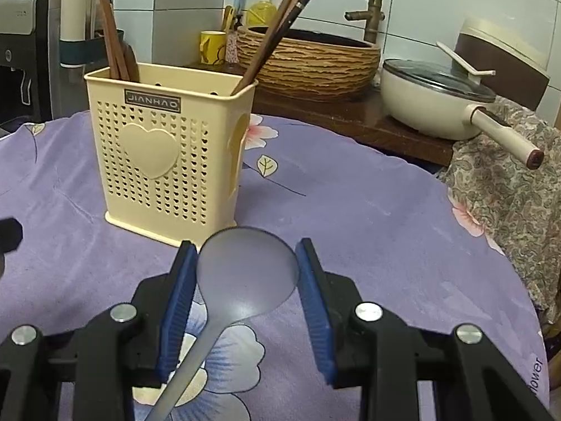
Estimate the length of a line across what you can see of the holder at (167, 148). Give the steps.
True size ≈ 16.8 cm
Edge pixels: (149, 237), (172, 66)
Apparent size = √((172 - 149)² + (237 - 66)²) = 173 px
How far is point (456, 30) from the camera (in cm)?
89.7
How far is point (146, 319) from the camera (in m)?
0.07
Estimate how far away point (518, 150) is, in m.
0.45
